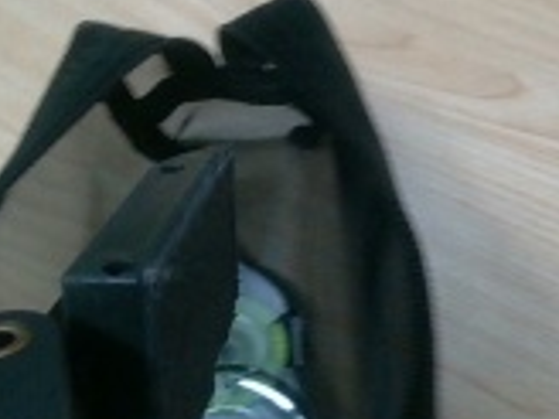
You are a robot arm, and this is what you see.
Q1. Quick one: depth of the open black pouch @ (393, 338), in cm? Format: JSON
A1. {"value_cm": 19.8}

Q2. quick check: the spot at (56, 229) or the spot at (134, 335) closer to cam? Format: JSON
A2. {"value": "spot at (134, 335)"}

Q3. Can you see whether the spot at (28, 18) or the spot at (533, 195) is farther from the camera? Format: JSON
A3. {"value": "spot at (28, 18)"}

